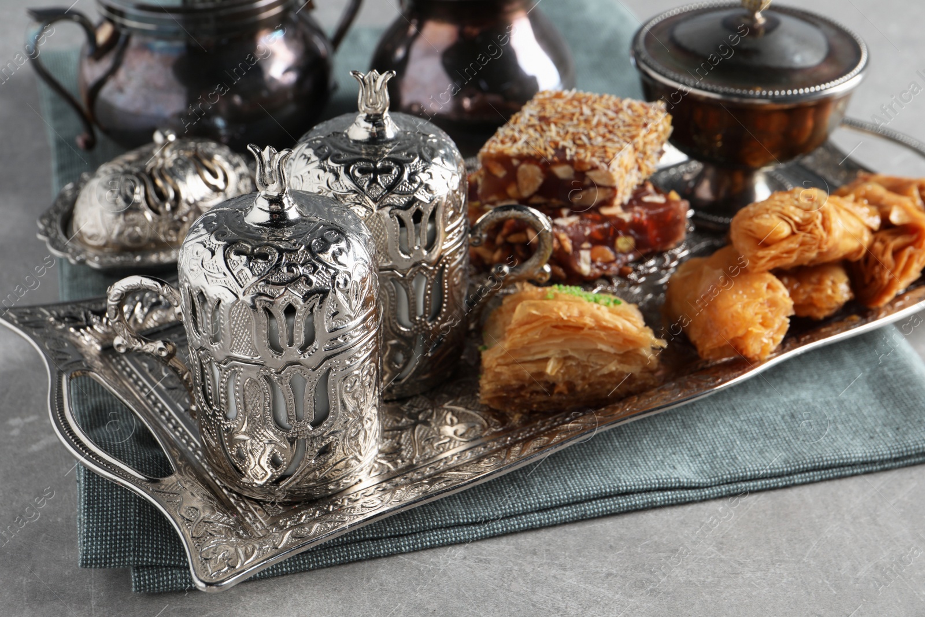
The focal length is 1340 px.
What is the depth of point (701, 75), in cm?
52.4
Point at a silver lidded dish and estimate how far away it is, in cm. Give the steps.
Position in the image: (274, 339)
Edge pixels: (252, 145), (299, 498)
Size in the image = √((299 − 252)² + (498 − 145)²) = 356 px
True size ≈ 10.3 cm
Distance = focal length × true size ÷ size in the image = 1340 × 10.3 ÷ 356 = 38.8 cm
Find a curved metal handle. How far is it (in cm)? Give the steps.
Position in the image: (48, 78)
Edge pixels: (50, 8), (87, 149)
Size in the image = √((87 − 50)² + (149 − 8)²) = 146 px
True size ≈ 6.0 cm
Distance = focal length × true size ÷ size in the image = 1340 × 6.0 ÷ 146 = 55.1 cm
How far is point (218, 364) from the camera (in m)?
0.39
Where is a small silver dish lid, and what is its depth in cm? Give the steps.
Position in the image: (143, 202)
Edge pixels: (49, 246), (241, 157)
Size in the image = √((241 − 49)² + (246 − 157)²) = 212 px
True size ≈ 8.1 cm
Distance = focal length × true size ÷ size in the image = 1340 × 8.1 ÷ 212 = 51.2 cm
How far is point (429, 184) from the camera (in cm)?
42.0
